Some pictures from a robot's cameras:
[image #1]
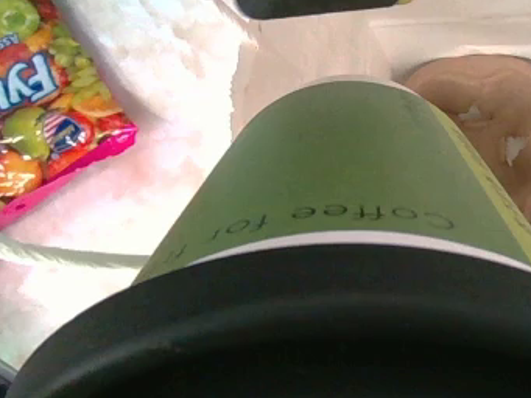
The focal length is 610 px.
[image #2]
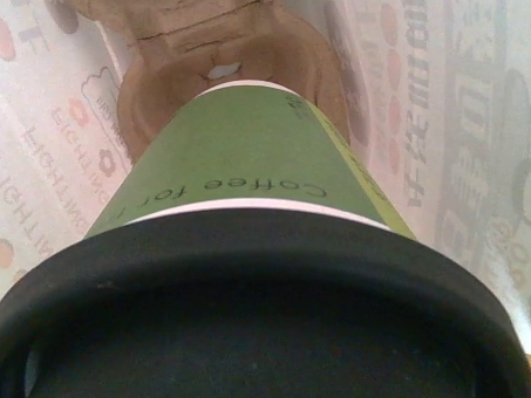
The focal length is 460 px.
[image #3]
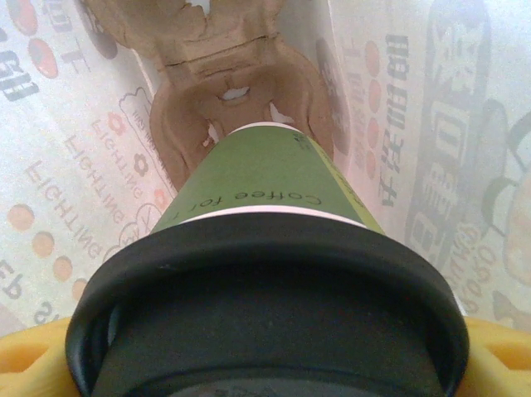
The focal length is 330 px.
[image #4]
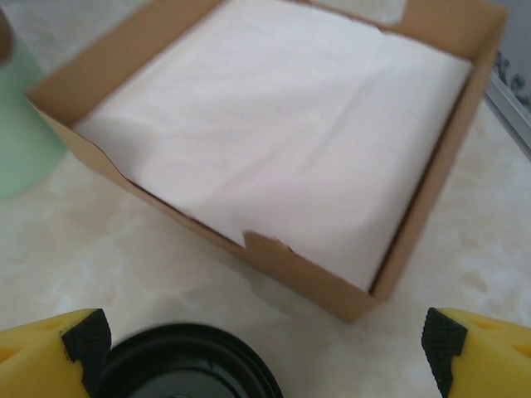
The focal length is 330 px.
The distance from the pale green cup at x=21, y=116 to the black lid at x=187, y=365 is 6 inches.
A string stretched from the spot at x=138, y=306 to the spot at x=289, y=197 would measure 4 inches.
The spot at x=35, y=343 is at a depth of 3 inches.
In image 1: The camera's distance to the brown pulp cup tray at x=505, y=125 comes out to 16 inches.
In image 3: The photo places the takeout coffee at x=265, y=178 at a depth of 3 inches.
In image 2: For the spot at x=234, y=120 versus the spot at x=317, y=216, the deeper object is the spot at x=234, y=120.
